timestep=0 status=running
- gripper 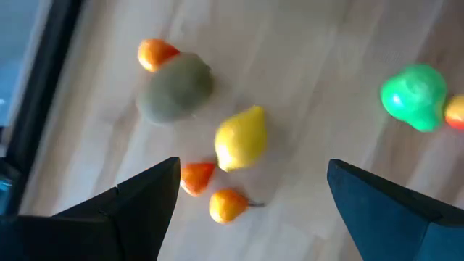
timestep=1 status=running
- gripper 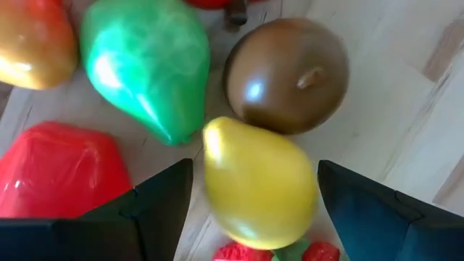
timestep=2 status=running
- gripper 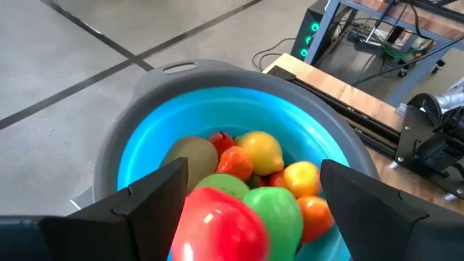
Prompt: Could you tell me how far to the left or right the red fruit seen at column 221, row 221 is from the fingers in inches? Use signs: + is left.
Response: +0.7

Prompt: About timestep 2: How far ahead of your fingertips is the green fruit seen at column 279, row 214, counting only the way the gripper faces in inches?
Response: 1.2

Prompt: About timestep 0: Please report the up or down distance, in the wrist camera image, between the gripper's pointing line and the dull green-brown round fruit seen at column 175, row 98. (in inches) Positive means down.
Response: -0.6

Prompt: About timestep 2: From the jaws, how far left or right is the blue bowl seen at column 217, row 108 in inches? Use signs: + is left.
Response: +1.0

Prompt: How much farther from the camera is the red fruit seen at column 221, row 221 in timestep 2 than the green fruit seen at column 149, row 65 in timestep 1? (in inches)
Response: 1.6

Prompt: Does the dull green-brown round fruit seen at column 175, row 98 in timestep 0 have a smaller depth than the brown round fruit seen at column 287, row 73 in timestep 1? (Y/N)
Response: N

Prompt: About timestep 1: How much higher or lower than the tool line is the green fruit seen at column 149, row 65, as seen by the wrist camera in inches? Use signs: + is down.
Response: -2.0

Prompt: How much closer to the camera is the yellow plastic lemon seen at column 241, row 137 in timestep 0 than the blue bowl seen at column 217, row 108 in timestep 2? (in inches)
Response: 1.6

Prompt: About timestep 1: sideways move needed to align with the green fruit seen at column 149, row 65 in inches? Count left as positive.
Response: +1.5

